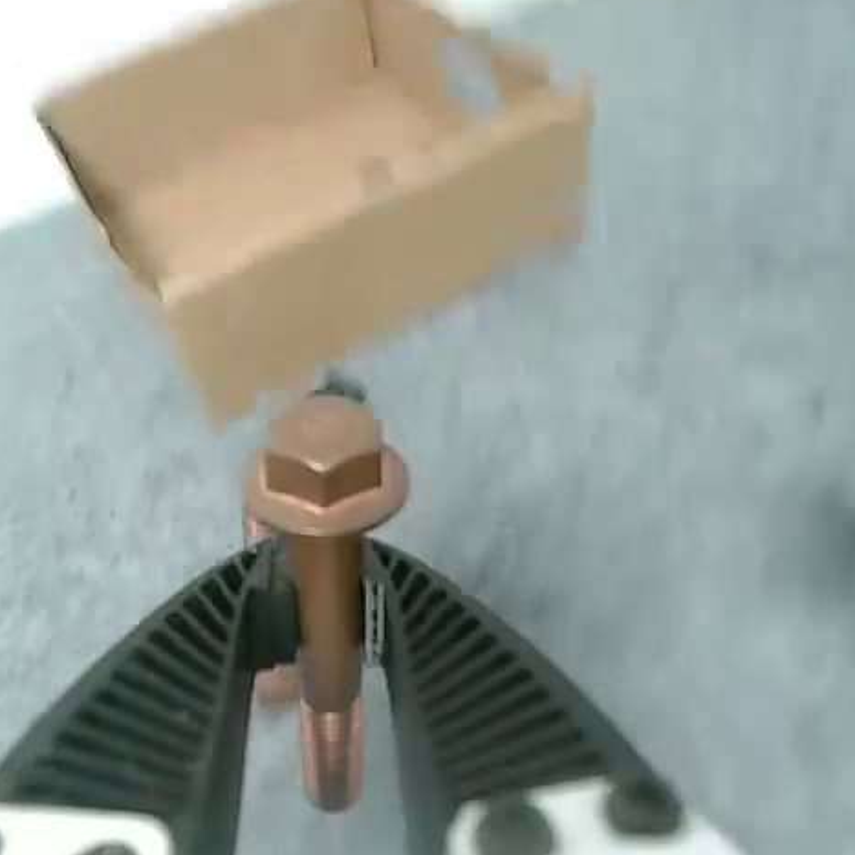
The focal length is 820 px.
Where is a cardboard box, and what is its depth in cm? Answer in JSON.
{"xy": [306, 171], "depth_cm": 44.3}
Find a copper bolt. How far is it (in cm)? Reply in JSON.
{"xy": [326, 482], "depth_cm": 10.3}
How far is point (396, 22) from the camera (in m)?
0.44
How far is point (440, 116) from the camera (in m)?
0.44
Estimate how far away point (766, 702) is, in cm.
24.0
